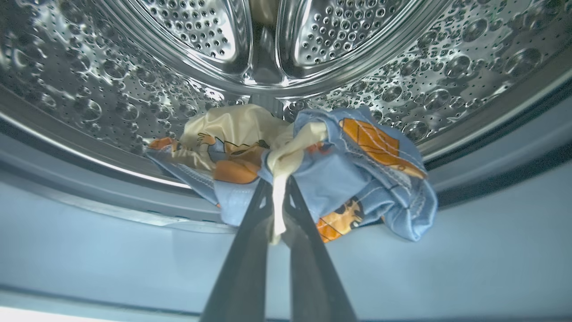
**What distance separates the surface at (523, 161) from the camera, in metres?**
It's 0.208 metres away.

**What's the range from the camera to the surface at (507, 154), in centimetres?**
Roughly 21.8 centimetres.

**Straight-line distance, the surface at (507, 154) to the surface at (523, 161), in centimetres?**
That's roughly 1.4 centimetres.

